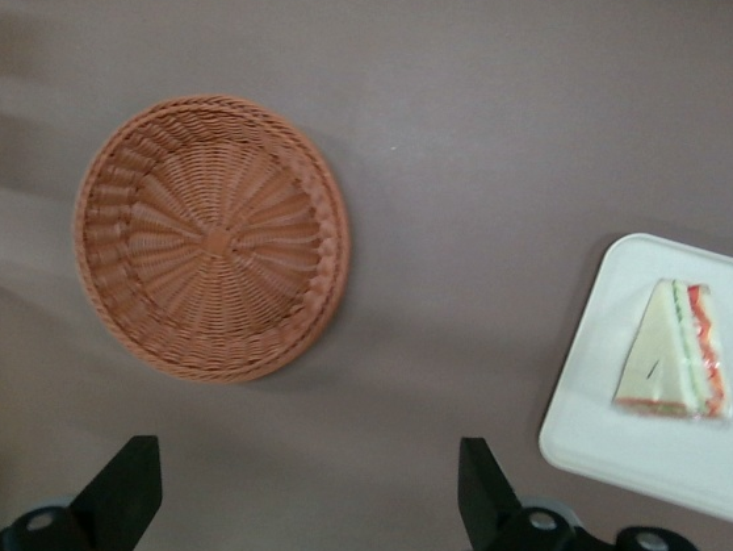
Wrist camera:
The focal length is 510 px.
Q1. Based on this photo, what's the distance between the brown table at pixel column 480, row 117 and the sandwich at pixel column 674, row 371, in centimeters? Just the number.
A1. 33.3

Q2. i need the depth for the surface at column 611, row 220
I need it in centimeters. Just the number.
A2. 53.2

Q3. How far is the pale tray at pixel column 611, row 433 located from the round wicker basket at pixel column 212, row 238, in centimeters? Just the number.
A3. 48.6

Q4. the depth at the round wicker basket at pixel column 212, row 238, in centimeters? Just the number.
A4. 55.6

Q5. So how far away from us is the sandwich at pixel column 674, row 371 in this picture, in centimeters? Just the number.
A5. 53.8

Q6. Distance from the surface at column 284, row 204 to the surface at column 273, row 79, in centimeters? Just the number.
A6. 13.3

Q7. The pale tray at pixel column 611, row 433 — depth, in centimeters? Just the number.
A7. 55.8

